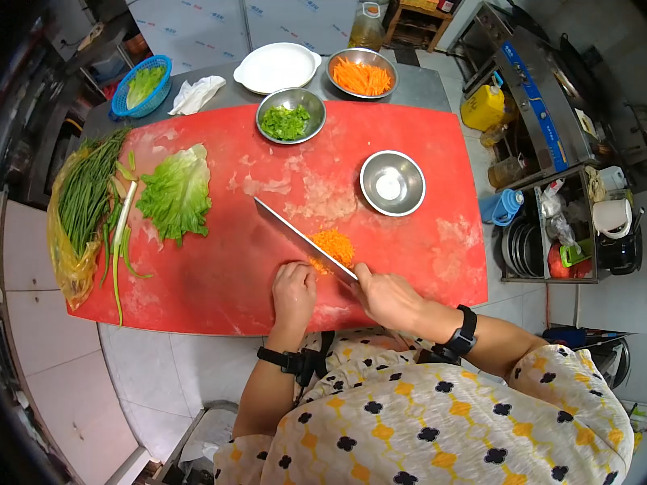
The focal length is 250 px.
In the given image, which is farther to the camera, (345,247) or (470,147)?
(470,147)

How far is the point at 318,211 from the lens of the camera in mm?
494

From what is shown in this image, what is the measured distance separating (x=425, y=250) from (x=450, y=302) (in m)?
0.133

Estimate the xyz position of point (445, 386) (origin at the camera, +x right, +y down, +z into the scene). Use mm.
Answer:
(117, 146, 196)

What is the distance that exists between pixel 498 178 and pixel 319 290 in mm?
1496

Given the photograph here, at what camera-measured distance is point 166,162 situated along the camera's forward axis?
44.2cm

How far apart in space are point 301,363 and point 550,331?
2200 mm

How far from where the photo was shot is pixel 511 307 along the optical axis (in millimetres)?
1310

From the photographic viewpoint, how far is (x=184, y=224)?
44.5 centimetres

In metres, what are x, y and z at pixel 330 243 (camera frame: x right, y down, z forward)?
(0.013, 0.001, 0.470)

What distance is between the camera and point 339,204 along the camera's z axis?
0.497m

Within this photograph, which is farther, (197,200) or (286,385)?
(197,200)

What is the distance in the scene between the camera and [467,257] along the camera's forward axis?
50.1 centimetres

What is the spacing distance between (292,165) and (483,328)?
1.491 feet

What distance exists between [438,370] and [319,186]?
396 millimetres

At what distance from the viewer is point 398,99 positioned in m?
0.557

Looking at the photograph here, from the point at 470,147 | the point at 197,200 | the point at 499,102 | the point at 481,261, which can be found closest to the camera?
the point at 197,200

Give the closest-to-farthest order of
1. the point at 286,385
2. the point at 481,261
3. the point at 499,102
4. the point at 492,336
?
the point at 492,336
the point at 286,385
the point at 481,261
the point at 499,102

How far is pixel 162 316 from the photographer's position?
449mm

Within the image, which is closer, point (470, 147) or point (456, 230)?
point (456, 230)

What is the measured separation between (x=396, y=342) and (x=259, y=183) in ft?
1.347

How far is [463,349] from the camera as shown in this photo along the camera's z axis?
11.11 inches

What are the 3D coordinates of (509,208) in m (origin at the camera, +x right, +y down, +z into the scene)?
(1.000, -0.181, 1.062)
